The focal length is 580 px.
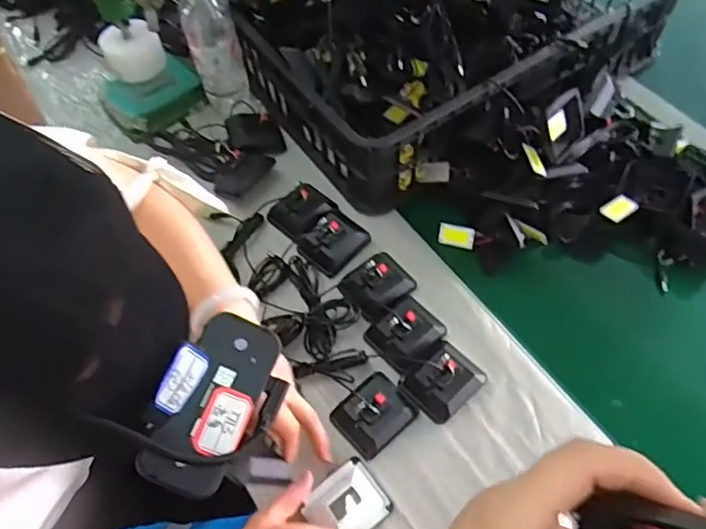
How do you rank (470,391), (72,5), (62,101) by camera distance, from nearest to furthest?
(470,391) → (62,101) → (72,5)

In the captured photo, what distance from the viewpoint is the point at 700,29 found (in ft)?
3.444

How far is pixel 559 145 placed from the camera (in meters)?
0.739

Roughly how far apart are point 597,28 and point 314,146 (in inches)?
16.80

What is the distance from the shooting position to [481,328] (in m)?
0.694

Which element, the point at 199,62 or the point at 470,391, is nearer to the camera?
the point at 470,391

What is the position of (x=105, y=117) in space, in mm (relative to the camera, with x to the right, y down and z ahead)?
(-412, -244, 967)

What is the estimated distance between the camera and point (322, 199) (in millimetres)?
788

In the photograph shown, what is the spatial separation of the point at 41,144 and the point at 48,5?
1.030m

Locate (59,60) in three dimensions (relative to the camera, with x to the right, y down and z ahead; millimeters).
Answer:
(-536, -373, 1062)

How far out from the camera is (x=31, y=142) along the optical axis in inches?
11.48

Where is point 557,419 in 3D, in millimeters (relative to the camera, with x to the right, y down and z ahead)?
(221, 168, 630)

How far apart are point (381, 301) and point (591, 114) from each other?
0.380 meters

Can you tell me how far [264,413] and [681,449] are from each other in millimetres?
655

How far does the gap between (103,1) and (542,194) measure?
64.8cm

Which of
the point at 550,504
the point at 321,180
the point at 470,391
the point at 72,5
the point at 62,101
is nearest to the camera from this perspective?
the point at 550,504

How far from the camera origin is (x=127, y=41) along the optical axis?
86.2cm

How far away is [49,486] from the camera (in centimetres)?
50.3

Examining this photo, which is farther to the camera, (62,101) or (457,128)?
(62,101)

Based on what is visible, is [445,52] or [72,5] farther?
[72,5]

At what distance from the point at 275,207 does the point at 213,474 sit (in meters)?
0.507

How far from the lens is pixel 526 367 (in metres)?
0.665

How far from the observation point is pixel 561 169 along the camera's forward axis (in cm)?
74.0
